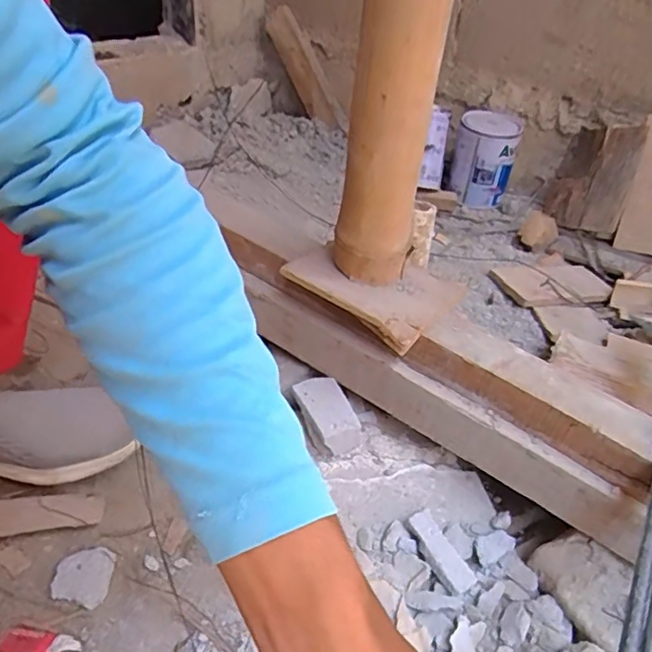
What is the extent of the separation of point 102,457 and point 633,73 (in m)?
0.967

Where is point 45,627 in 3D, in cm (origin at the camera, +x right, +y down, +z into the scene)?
(-22.3, 24.0, 45.1)

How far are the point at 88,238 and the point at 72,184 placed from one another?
0.080ft

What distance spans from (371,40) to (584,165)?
0.647 metres

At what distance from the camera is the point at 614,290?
802 millimetres

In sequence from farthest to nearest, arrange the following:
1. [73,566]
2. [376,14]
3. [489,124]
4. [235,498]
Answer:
1. [489,124]
2. [73,566]
3. [376,14]
4. [235,498]

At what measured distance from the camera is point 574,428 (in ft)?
1.494

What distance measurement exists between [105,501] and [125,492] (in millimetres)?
19

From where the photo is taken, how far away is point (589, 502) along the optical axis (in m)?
0.450

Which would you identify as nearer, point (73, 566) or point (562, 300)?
point (73, 566)

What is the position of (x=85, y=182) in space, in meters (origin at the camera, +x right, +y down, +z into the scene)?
(-0.103, -0.061, 0.261)

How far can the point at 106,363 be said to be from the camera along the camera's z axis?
26.3 centimetres

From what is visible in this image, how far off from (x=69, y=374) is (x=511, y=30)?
0.871 meters

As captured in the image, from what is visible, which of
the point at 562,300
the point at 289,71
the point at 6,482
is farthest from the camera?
the point at 289,71

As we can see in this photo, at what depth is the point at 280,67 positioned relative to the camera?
1.231 meters

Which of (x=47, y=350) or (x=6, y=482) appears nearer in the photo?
(x=6, y=482)

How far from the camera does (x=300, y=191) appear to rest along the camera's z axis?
1.010 metres

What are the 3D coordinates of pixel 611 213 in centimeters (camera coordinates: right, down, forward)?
(43.3, -16.9, 86.9)

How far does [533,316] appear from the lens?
0.748m

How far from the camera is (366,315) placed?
0.526 m

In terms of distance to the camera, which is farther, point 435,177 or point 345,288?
point 435,177

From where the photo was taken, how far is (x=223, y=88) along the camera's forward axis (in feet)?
3.944

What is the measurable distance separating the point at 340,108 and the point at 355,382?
78.8 centimetres
